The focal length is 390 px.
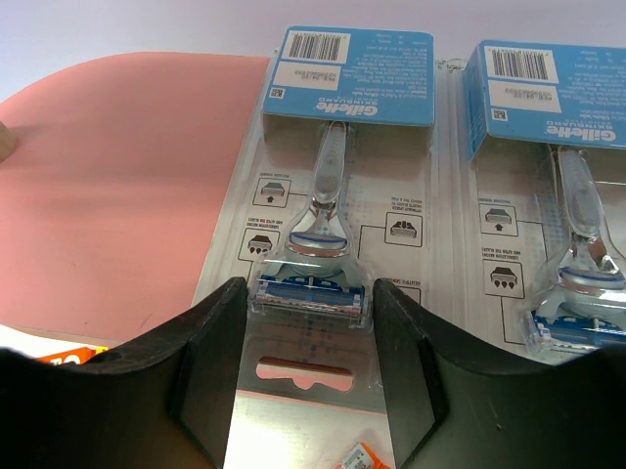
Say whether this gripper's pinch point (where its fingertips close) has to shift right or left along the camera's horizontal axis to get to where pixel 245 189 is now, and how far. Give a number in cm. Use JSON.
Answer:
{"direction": "left", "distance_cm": 2.8}

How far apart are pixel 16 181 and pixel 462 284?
21.5 cm

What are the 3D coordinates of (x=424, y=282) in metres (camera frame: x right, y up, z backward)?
(0.046, -0.020, -0.156)

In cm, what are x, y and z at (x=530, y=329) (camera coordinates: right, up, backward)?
(8.0, -3.5, -13.9)

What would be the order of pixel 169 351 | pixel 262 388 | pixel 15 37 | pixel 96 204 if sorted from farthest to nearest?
1. pixel 15 37
2. pixel 96 204
3. pixel 262 388
4. pixel 169 351

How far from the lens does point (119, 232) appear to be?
17.3 cm

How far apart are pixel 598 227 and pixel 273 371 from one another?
0.135 metres

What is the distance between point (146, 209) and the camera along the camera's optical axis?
0.178 m

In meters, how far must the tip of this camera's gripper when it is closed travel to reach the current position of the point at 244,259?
0.031

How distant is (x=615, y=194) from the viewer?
0.561 ft

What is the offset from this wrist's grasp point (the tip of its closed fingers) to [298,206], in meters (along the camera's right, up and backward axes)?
(-0.003, 0.031, -0.027)

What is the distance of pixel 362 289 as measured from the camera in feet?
0.450

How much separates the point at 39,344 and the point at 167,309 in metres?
0.052

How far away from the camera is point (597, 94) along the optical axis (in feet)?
0.587

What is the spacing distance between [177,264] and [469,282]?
0.121 metres

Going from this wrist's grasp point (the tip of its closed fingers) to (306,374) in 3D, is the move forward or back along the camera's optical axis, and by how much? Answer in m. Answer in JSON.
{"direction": "back", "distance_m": 0.020}

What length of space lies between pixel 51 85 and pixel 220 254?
0.157 m

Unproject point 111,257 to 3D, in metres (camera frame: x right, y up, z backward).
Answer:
(-0.087, -0.011, -0.166)

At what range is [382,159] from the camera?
0.187 m

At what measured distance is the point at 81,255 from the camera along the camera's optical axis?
167 millimetres

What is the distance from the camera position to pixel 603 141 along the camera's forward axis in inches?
6.52

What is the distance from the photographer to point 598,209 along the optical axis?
150 mm

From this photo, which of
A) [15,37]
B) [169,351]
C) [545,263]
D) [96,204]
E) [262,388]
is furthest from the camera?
[15,37]

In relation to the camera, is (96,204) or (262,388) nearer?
(262,388)

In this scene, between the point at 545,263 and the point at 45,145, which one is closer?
the point at 545,263

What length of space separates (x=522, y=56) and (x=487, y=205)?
87 millimetres
